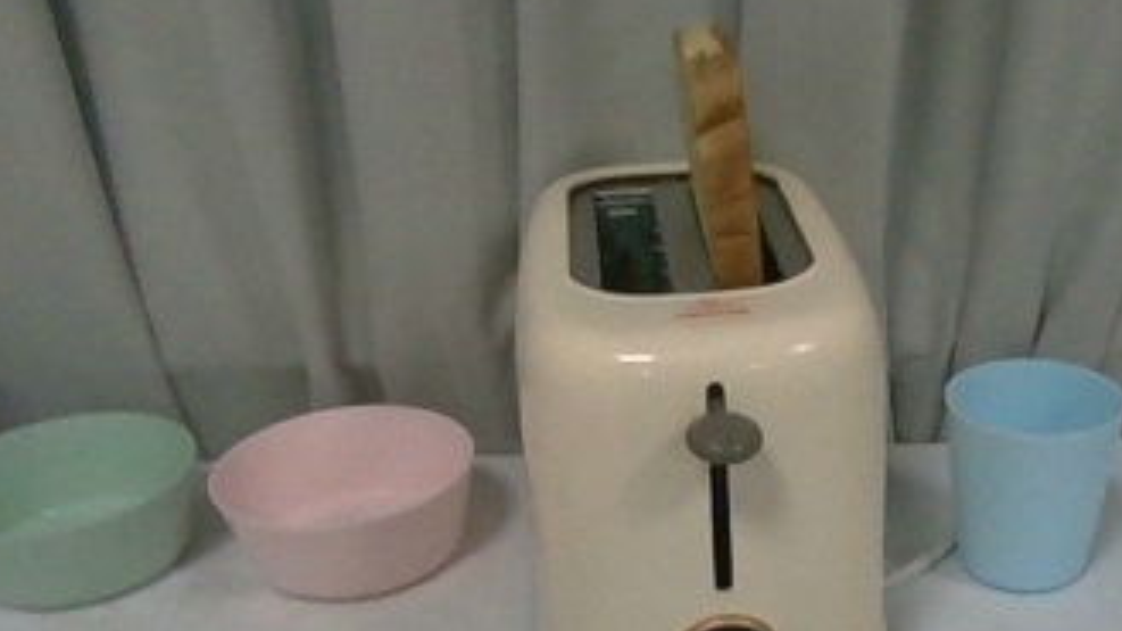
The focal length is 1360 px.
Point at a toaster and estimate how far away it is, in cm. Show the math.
Location: (704, 428)
Edge pixels: (525, 451), (889, 430)
Apparent size = √((889 - 525)² + (451 - 430)²) = 365 px
True size ≈ 12.9 cm
Distance from the camera = focal length · true size / apparent size = 1360 · 12.9 / 365 = 48.1 cm
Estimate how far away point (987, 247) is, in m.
0.65
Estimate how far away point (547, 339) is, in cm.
46.1
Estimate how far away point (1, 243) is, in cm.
64.0
